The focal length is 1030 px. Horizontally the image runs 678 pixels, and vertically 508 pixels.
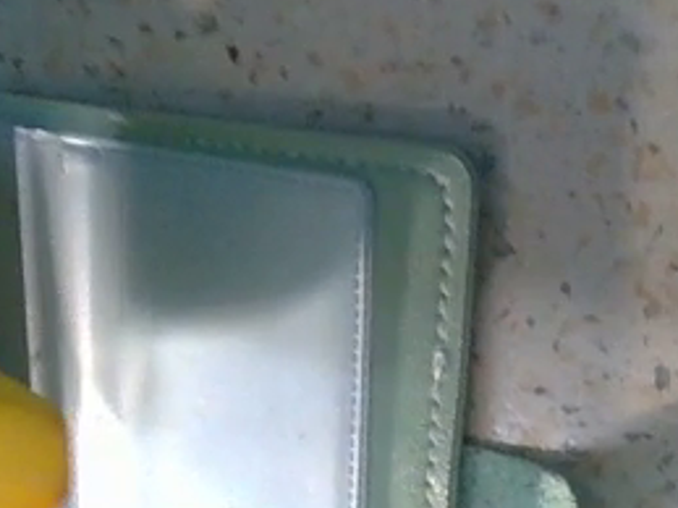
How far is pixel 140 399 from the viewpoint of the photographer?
0.537 feet

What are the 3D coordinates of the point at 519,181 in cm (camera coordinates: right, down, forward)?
(2.3, -0.9, 13.1)

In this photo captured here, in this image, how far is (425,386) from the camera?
0.468 feet

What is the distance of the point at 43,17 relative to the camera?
0.17 m

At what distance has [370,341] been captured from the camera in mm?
145

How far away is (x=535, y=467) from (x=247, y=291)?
4.9cm

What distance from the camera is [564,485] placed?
0.443 ft

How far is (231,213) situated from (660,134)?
2.43 inches

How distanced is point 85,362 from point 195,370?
0.066ft

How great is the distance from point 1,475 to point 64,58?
6.4 centimetres

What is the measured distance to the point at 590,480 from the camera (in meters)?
0.13

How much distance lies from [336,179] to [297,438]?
0.04m

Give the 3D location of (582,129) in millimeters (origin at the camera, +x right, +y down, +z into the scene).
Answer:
(30, -15, 126)

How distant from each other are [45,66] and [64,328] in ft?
0.14

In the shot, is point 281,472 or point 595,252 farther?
point 281,472

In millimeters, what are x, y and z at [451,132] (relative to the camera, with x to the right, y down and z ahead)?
(15, -16, 135)

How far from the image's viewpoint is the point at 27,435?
0.492 ft

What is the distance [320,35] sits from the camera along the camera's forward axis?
142 mm

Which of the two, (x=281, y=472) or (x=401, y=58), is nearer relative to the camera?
(x=401, y=58)

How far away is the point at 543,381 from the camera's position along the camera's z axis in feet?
0.44
